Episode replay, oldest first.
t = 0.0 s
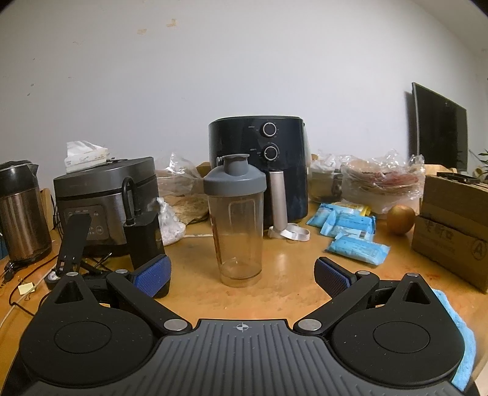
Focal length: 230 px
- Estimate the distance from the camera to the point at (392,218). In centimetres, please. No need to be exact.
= 47
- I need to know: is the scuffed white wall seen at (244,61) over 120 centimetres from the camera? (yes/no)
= No
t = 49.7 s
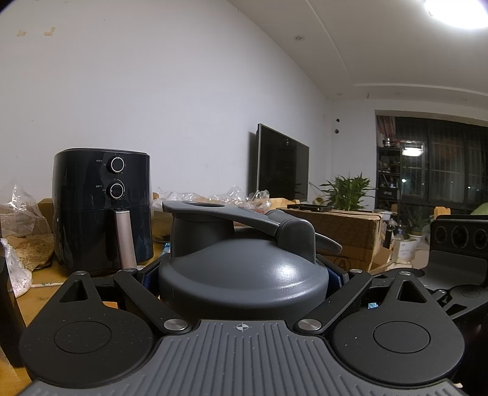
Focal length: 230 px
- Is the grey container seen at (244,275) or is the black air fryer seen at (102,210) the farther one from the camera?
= black air fryer
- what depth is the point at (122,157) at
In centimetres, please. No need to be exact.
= 44
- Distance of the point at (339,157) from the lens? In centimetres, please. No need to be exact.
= 297
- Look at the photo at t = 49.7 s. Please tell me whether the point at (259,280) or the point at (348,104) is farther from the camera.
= point at (348,104)
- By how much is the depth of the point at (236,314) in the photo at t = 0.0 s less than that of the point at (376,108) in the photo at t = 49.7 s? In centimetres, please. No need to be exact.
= 234
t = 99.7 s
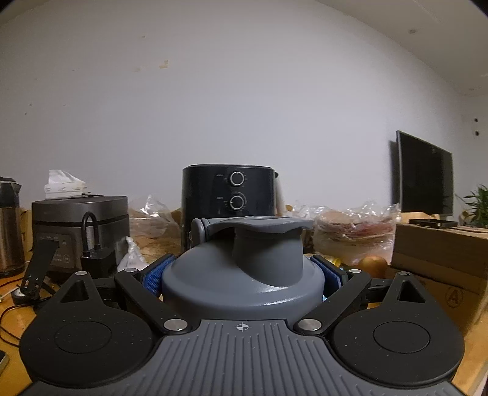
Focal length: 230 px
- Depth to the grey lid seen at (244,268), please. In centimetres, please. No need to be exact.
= 9
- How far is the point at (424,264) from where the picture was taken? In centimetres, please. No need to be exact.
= 30
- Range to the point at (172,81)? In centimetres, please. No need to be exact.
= 90
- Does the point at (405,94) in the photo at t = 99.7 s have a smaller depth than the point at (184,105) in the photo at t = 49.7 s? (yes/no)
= No
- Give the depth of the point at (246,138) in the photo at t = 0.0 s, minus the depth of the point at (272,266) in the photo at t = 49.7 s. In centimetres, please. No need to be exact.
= 42
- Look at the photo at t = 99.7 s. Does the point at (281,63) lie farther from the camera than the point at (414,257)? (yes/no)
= Yes
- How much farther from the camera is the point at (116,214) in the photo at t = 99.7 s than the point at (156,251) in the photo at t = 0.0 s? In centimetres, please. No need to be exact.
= 19
